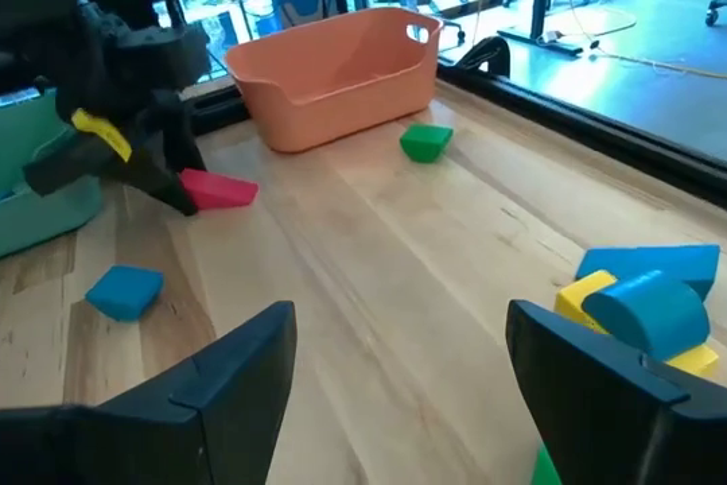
[request] Tell me, which is closer to the gripper's fingertips: the green block at x=424, y=140 or the small blue block at x=121, y=295?
(a) the small blue block
(b) the green block
[reply] (a)
[request] For the red block at x=217, y=190 to end up at the green block at x=424, y=140, does it shift right or left?
(a) left
(b) right
[reply] (b)
[request] which way does the red block at x=217, y=190 move in the image to get to the small blue block at x=121, y=295, up or down?
(a) down
(b) up
[reply] (a)
[request] Say the robot moves its gripper 5 inches forward in the direction it's pointing. Would the fingertips end up past where they'd be level with the red block at x=217, y=190?
(a) Yes
(b) No
[reply] (b)
